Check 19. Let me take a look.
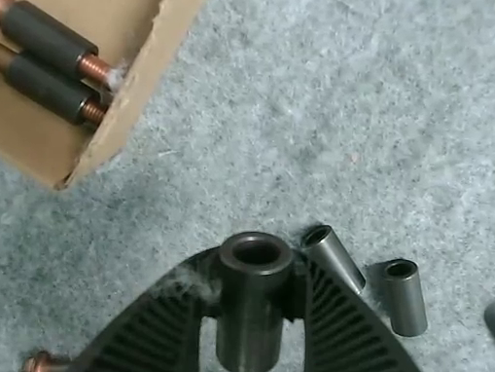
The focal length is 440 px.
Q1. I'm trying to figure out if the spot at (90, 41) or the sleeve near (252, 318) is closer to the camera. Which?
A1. the sleeve near (252, 318)

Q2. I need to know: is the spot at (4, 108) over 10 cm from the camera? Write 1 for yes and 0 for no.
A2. 1

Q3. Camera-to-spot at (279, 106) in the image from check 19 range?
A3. 20.0 cm

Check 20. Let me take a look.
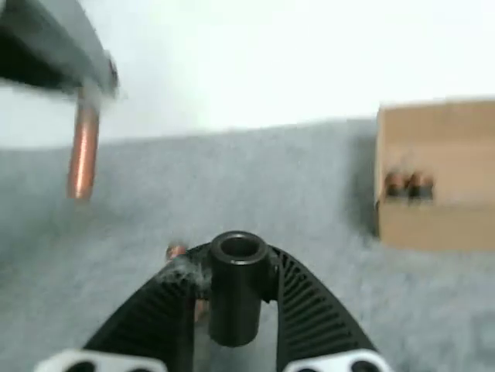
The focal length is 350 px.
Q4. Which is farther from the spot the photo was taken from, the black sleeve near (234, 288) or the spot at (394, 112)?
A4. the spot at (394, 112)

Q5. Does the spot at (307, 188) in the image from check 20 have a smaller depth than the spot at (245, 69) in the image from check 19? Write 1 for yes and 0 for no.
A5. 0

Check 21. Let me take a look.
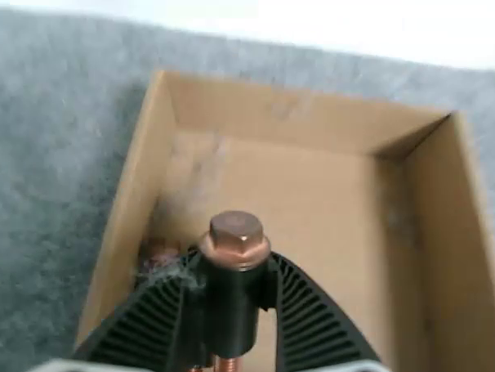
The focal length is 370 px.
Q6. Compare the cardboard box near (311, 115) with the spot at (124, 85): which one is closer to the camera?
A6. the cardboard box near (311, 115)

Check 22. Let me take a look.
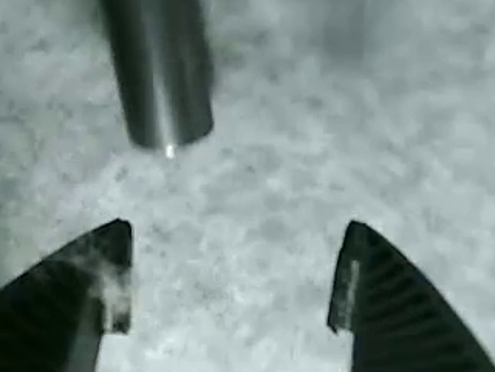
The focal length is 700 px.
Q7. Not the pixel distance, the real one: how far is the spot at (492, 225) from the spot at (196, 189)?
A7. 6.4 cm

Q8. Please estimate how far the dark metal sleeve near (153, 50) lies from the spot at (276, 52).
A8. 2.6 cm

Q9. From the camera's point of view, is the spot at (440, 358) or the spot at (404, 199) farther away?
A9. the spot at (404, 199)

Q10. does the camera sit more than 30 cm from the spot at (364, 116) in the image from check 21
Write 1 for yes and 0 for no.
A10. 0

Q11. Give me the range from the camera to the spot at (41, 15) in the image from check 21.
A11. 26.5 cm

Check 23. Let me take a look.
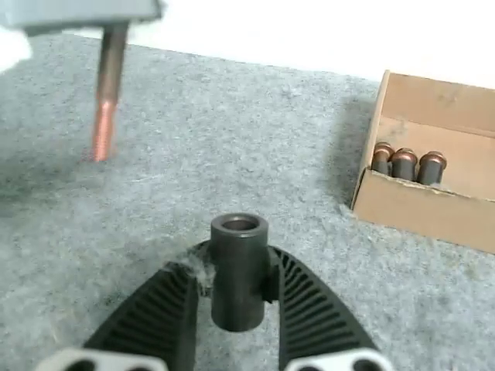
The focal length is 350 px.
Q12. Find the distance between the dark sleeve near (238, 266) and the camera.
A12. 10.9 cm

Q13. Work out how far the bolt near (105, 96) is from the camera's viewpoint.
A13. 15.7 cm

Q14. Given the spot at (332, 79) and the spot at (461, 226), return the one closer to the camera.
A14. the spot at (461, 226)

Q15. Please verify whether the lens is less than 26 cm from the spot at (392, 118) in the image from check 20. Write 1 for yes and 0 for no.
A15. 0

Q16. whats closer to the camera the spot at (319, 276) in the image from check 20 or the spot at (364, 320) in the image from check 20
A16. the spot at (364, 320) in the image from check 20

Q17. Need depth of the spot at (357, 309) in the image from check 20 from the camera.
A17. 22.9 cm

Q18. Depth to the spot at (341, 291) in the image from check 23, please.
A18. 22.2 cm

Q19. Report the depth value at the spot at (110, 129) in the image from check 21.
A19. 22.5 cm

